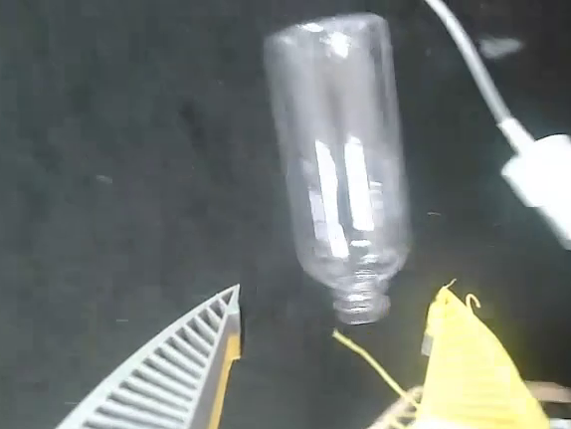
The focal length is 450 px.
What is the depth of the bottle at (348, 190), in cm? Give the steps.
True span ≈ 13.3 cm
Edges: (322, 19), (368, 321)
Span in pixels = sqrt((368 - 322)^2 + (321 - 19)^2) = 305 px
Depth = focal length * true span / span in pixels = 450 * 13.3 / 305 = 19.6 cm
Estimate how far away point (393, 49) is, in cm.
18.3
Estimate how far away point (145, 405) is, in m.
0.088
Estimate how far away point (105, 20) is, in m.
0.200
